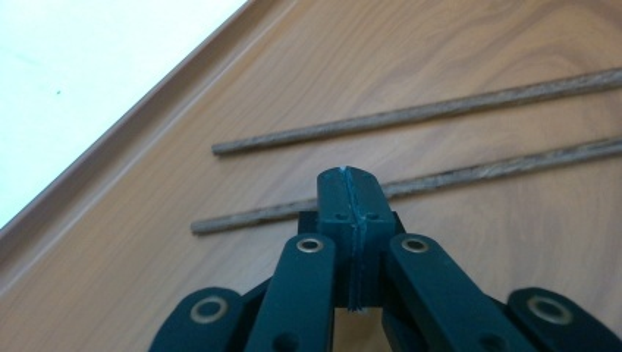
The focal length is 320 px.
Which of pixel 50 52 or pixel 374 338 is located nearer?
pixel 374 338

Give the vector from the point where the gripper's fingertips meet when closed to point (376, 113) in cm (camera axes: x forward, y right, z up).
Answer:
(1.5, 1.7, 3.3)

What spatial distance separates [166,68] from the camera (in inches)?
6.14

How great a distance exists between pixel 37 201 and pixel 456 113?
16.4 centimetres

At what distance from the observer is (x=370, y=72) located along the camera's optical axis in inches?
5.43

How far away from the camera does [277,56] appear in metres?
0.147

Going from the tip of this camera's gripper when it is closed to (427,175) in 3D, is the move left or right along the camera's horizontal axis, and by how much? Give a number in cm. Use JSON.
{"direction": "right", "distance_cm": 3.3}

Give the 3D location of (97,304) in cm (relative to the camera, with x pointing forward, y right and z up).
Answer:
(11.1, -7.5, -4.5)

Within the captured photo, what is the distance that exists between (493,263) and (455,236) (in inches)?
0.54

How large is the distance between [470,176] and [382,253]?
62 mm

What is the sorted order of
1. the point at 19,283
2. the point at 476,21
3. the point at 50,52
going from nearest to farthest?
1. the point at 19,283
2. the point at 476,21
3. the point at 50,52

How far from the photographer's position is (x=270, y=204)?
0.390 feet

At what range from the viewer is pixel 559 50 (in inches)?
5.20

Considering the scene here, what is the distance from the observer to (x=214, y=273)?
11.1 cm

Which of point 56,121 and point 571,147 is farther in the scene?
point 56,121

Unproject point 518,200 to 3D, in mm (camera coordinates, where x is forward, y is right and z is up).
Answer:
(109, 71, -8)

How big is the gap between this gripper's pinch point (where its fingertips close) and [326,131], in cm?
2.9

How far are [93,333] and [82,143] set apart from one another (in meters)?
0.083

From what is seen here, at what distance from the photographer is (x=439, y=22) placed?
0.476ft

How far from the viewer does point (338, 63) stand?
142 millimetres

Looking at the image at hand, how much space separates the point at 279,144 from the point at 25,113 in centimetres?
13.0

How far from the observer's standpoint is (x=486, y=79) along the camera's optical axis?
0.427 feet

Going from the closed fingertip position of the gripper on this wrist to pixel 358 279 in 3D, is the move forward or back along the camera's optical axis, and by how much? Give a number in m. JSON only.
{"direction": "back", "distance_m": 0.041}

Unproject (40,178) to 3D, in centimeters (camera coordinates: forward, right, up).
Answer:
(13.8, -11.8, -0.1)

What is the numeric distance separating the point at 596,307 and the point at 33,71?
0.259 meters

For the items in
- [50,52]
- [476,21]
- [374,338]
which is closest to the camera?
[374,338]

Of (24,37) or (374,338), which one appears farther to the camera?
(24,37)
